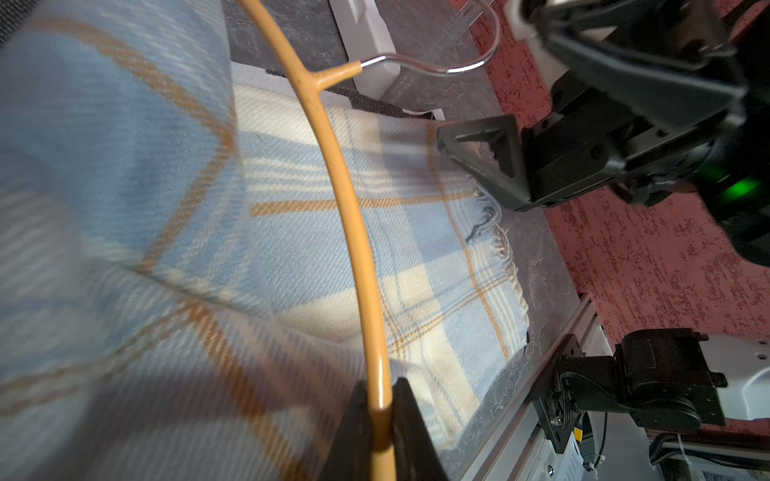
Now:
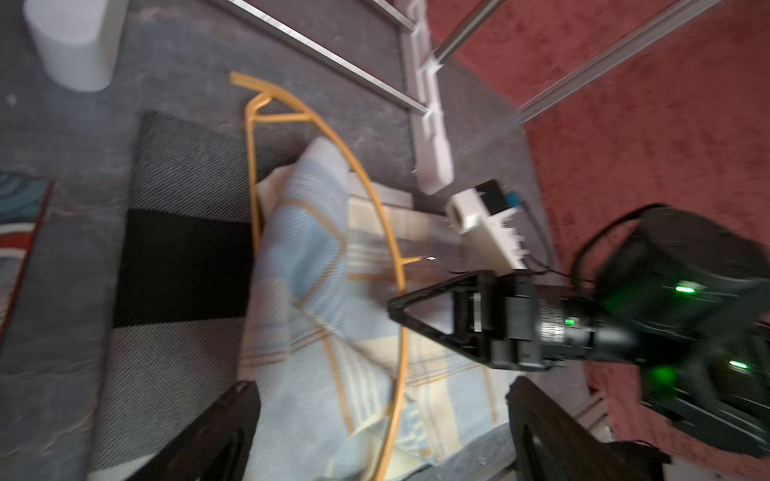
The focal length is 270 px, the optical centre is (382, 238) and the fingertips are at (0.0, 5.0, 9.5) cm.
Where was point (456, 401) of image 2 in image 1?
[460, 348]
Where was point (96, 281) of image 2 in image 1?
out of view
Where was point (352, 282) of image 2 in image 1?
[265, 216]
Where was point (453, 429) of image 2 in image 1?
[465, 384]
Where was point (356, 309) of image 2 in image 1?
[278, 253]
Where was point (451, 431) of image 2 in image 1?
[463, 387]
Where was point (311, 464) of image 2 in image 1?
out of view
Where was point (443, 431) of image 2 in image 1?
[453, 391]
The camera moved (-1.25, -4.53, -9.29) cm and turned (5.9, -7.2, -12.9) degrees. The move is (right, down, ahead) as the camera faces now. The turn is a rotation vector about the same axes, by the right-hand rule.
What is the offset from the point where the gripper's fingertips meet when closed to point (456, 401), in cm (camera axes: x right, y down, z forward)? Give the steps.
Same point in image 1: (460, 348)
Lens distortion: small, but non-square pixels can throw off triangulation
Depth by eye ≈ 30.9 cm
Right of the camera ≈ 8.5 cm
Down from the camera ≈ 17.5 cm
Offset = (right, down, depth) - fingertips = (8.5, 17.5, 30.9) - (0.0, 5.0, 9.5) = (8.5, 12.5, 21.4) cm
If I closed now, would that point be between the fingertips? no
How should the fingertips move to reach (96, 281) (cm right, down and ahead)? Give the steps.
Same point in image 1: out of view, so can't triangulate
Depth by eye ≈ 17.4 cm
Right of the camera ≈ -18.5 cm
Down from the camera ≈ 2.6 cm
Offset = (right, down, depth) - fingertips = (-18.5, 2.6, 17.4) - (0.0, 5.0, 9.5) = (-18.5, -2.4, 7.9) cm
If I closed now, would that point be between the fingertips? no
